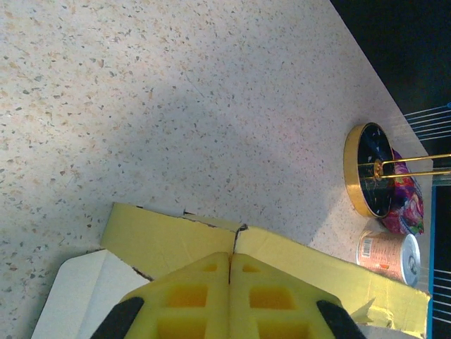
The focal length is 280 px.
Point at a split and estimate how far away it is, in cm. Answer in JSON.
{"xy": [238, 234], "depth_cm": 9.8}
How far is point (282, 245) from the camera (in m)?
0.112
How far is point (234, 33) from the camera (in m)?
0.283
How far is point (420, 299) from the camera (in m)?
0.194
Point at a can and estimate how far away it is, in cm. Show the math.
Position in the image: (386, 255)
Opposite edges: (360, 243), (420, 263)
Size in pixels = sqrt((420 - 360)**2 + (263 - 243)**2) = 63 px
True size ~ 9.4 cm
Depth = focal length * true size / size in pixels = 280 * 9.4 / 63 = 41.8 cm
